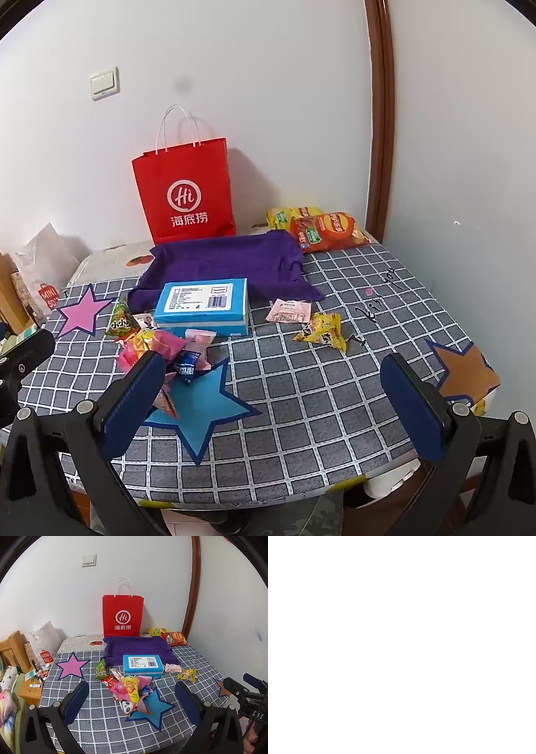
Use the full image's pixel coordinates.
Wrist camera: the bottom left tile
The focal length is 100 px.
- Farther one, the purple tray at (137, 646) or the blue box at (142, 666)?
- the purple tray
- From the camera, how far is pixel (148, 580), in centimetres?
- about 55.9 cm
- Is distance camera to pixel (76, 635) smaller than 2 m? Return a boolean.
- true
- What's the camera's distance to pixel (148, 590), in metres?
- about 0.601 m
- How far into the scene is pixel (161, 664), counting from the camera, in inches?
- about 15.8 in
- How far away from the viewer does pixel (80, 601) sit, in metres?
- about 0.531 m
